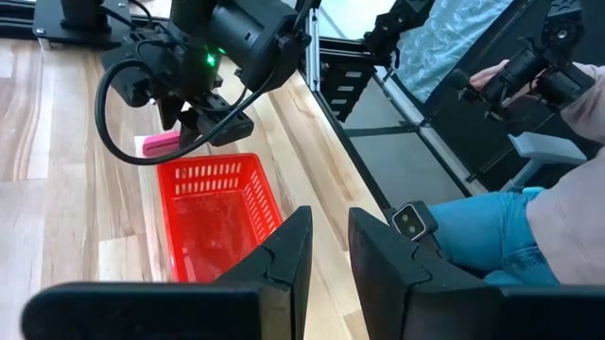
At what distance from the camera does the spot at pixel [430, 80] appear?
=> 236.0 centimetres
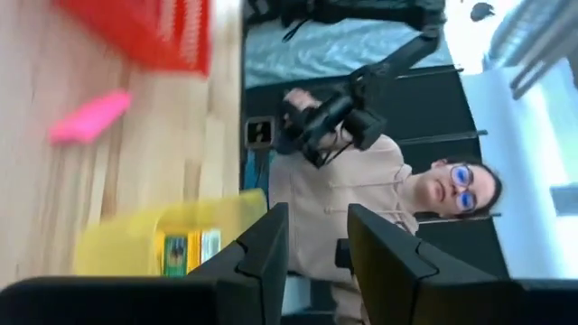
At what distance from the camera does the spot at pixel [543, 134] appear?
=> 180.6 centimetres
